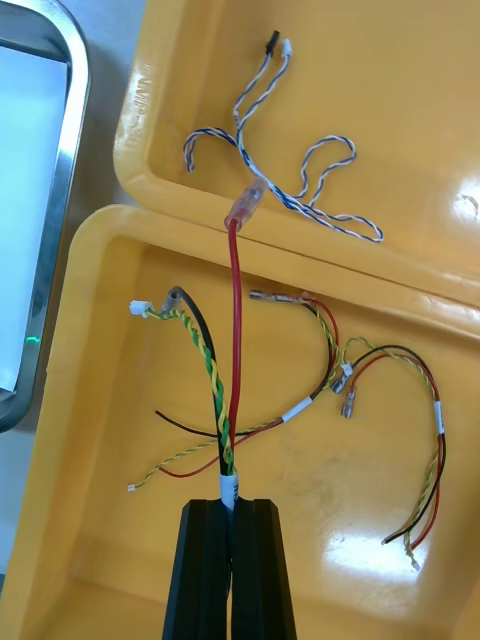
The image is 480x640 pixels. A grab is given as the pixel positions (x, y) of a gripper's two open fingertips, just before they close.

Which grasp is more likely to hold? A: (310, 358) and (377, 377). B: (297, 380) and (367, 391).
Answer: A

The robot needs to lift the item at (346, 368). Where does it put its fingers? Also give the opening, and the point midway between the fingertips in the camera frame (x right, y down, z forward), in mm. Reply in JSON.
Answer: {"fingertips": [[315, 365], [369, 375]], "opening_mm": 37, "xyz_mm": [74, 34, 262]}

